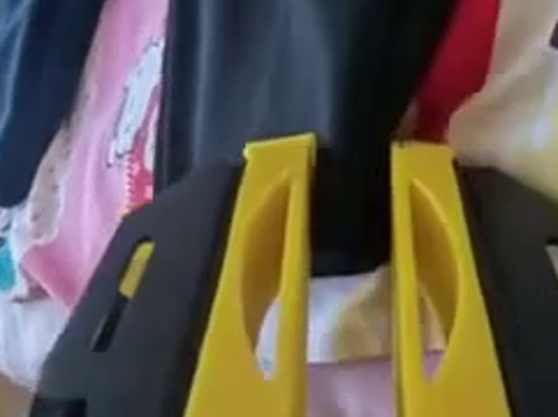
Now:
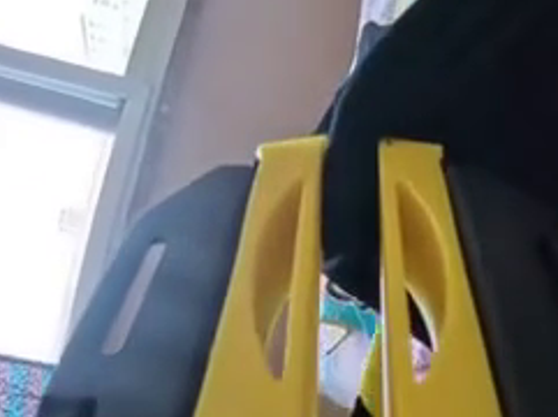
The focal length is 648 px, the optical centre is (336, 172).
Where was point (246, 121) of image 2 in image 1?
out of view
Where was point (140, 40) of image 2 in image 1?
out of view
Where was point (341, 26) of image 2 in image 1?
out of view
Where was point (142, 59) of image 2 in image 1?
out of view
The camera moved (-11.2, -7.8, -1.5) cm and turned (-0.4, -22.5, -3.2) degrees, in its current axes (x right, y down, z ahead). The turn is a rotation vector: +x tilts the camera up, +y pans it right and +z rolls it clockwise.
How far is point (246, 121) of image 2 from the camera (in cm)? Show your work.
Match in image 1: out of view, so can't triangulate
Depth by eye: about 131.9 cm
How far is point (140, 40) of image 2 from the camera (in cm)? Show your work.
Match in image 1: out of view, so can't triangulate
Depth by eye: about 141.5 cm
